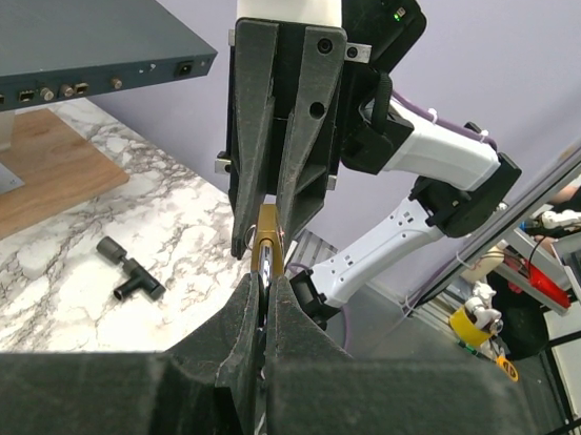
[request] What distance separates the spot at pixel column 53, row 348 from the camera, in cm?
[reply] about 52.3 centimeters
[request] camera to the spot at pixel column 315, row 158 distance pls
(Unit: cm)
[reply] about 24.0 centimeters
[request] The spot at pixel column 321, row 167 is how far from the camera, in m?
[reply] about 0.245 meters
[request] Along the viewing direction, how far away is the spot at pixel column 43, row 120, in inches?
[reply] about 30.8 inches
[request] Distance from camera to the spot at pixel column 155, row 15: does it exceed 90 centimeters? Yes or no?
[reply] no
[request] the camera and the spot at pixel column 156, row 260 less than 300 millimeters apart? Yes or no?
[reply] no
